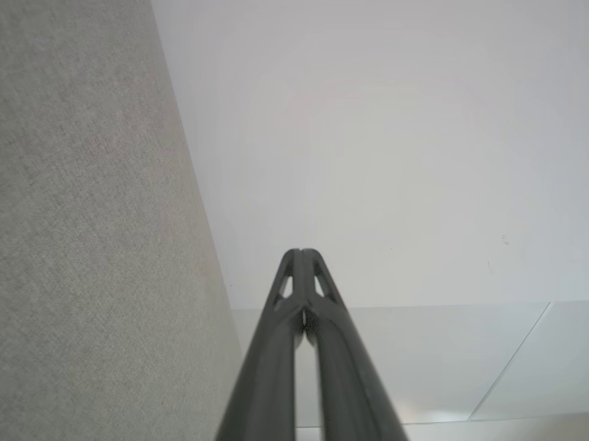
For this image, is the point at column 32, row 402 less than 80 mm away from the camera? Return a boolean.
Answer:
False
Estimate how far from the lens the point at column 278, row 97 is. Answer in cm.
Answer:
That's 48.7 cm.
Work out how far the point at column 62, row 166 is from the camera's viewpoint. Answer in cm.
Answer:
Depth: 17.7 cm.
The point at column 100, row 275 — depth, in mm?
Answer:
I'd say 208 mm.
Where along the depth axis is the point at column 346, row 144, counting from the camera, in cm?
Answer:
Approximately 52.4 cm.
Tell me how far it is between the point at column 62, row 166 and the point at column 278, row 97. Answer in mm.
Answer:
370 mm
